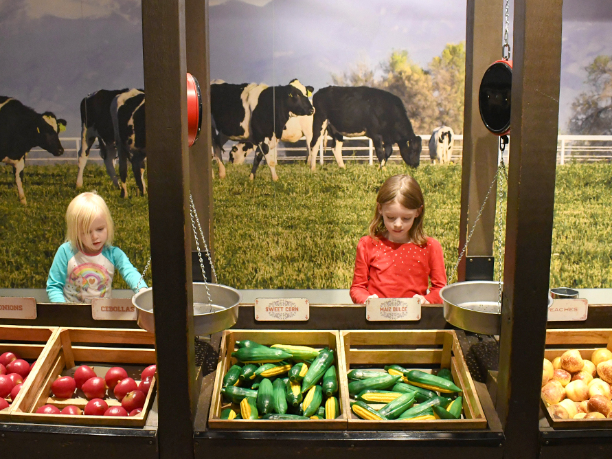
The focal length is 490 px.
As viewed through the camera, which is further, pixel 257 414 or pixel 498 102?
pixel 498 102

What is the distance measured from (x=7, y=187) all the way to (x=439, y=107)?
11.9 ft

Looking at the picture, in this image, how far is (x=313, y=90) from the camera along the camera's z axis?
381 centimetres

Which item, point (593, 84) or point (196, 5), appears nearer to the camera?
point (196, 5)

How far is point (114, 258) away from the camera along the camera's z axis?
2741 mm

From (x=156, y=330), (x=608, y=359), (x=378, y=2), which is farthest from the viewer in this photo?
(x=378, y=2)

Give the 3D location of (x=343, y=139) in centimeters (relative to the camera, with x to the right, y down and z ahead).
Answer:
(30, -72, 390)

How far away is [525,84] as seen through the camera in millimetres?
1304

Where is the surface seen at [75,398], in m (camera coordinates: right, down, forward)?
(-0.87, 0.64, 1.87)

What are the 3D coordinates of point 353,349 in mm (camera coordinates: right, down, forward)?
(192, 486, 1984)

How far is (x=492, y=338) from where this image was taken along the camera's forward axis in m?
1.93

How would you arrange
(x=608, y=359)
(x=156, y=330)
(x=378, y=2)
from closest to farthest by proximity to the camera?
1. (x=156, y=330)
2. (x=608, y=359)
3. (x=378, y=2)

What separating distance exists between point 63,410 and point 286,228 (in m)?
2.47

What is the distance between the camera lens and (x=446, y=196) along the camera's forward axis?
395 centimetres

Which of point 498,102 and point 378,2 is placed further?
point 378,2

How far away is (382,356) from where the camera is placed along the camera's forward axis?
1965mm

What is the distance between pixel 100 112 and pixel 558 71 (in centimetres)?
359

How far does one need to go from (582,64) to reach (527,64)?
3130 mm

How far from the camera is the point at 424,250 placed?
2621 millimetres

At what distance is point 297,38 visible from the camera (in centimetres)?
373

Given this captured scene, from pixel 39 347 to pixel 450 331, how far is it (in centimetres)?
168

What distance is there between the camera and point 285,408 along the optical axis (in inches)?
65.7

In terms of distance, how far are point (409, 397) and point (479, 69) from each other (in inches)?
56.3
